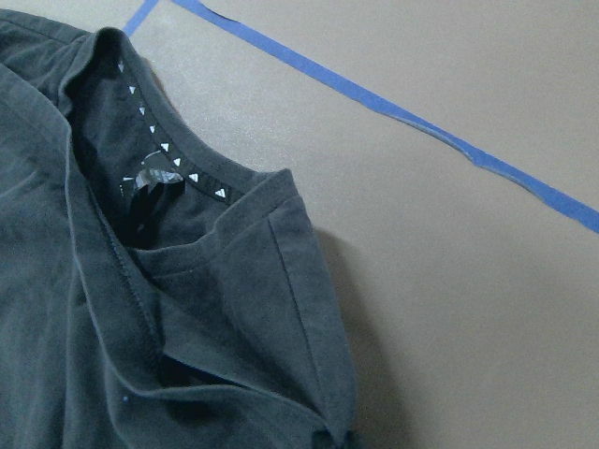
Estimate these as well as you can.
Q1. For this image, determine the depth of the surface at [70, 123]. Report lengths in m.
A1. The depth is 0.288 metres.

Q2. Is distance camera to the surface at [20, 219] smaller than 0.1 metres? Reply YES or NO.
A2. NO

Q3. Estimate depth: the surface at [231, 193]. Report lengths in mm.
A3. I'd estimate 243 millimetres.

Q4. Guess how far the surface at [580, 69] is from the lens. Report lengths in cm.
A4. The surface at [580, 69] sits about 24.0 centimetres away.

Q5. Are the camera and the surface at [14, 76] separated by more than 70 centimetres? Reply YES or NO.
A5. NO

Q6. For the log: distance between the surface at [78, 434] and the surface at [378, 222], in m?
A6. Looks like 0.188 metres.

